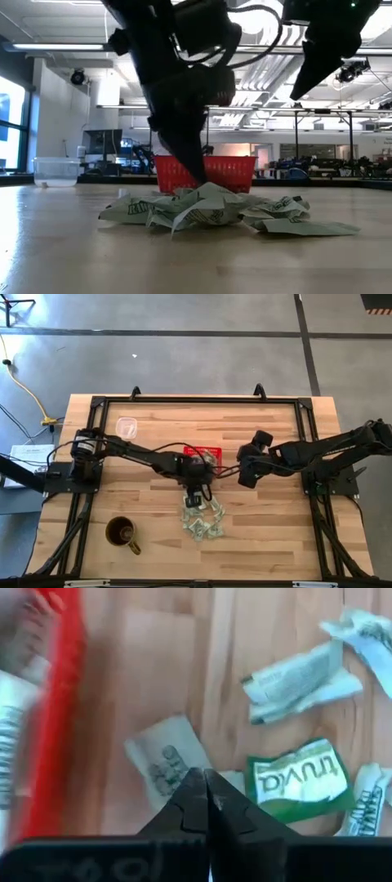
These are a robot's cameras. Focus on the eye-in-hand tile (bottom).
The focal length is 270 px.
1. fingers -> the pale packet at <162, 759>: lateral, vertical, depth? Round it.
1 inch to the left, then 0 inches up, then 1 inch forward.
